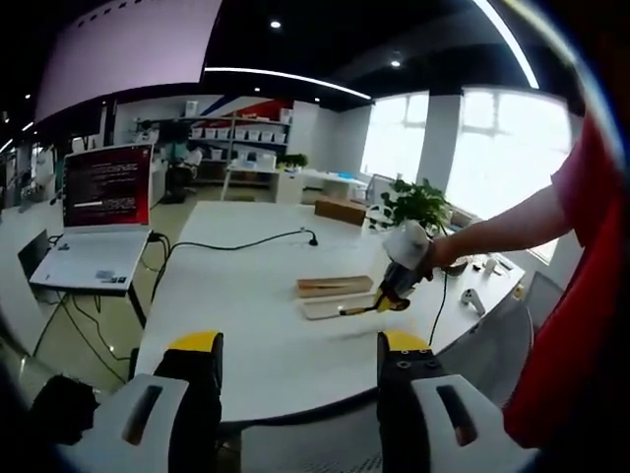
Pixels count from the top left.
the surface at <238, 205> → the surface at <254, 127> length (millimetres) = 4984
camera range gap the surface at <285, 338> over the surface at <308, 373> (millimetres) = 72
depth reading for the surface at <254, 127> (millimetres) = 5091
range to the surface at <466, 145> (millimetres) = 2119
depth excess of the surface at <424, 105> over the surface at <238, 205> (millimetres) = 1589
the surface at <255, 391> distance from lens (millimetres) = 274
